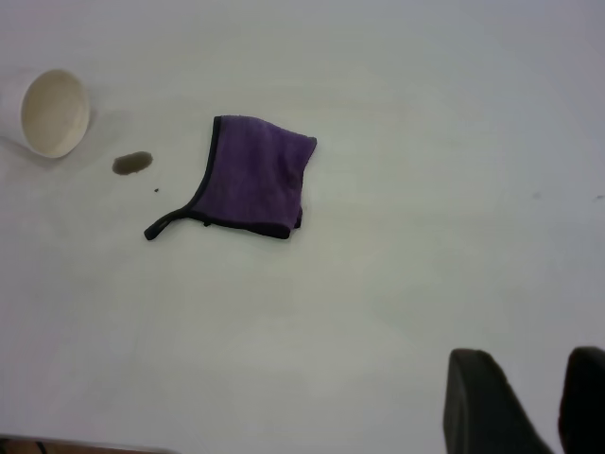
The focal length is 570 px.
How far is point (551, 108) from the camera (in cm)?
60.5
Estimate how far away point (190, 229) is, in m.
0.55
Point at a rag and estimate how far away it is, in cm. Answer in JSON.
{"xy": [256, 181], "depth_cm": 56.4}
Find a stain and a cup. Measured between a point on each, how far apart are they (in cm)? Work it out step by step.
Stain: at (130, 164), depth ~ 59.5 cm
Cup: at (52, 113), depth ~ 61.2 cm
Gap across the image ~ 10.3 cm
Depth gap = 61.2 - 59.5 = 1.7 cm
Total distance = sqrt(gap across the image**2 + depth gap**2) = sqrt(10.3**2 + 1.7**2) = 10.4 cm
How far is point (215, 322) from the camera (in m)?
0.50
